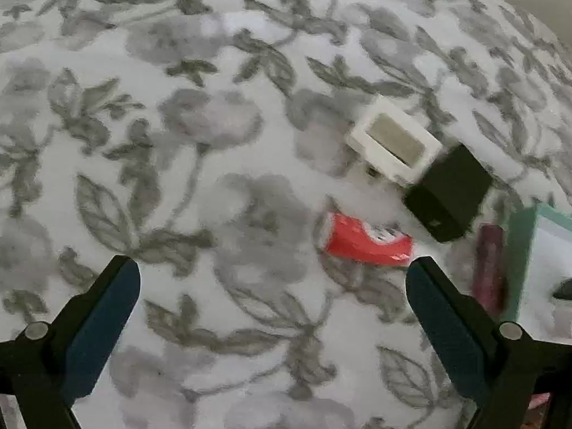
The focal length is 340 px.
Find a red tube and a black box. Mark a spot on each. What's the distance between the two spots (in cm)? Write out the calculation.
Red tube: at (363, 239), depth ≈ 17.5 cm
Black box: at (447, 195), depth ≈ 18.3 cm
Offset in the image plane ≈ 5.9 cm
Depth offset = 18.3 − 17.5 = 0.8 cm
Straight-line distance = √(offset in the image plane² + depth offset²) = √(5.9² + 0.8²) = 6.0 cm
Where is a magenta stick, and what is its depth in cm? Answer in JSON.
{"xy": [488, 264], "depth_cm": 19.1}
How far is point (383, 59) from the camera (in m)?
0.24
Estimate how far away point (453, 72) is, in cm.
24.8
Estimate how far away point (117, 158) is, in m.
0.20
